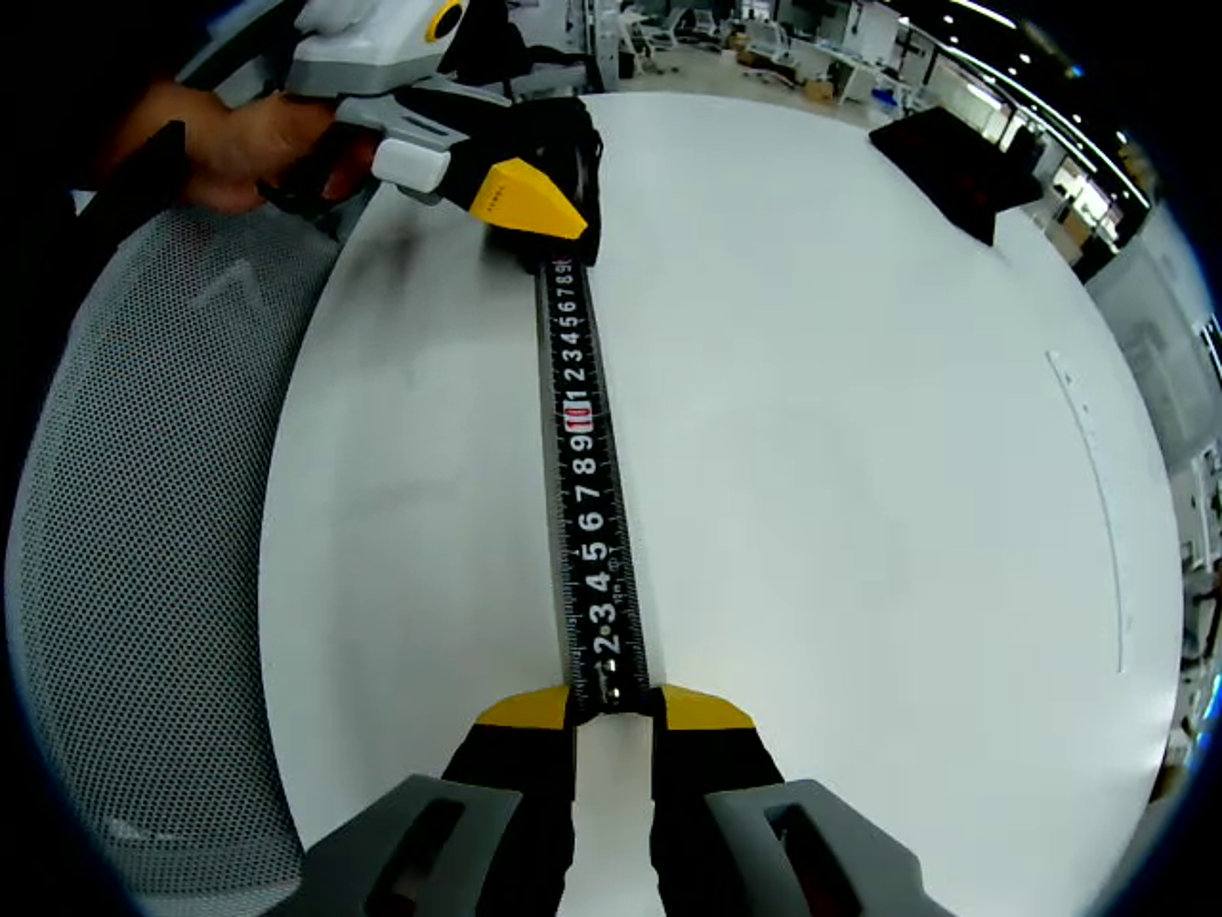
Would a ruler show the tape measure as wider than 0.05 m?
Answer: No
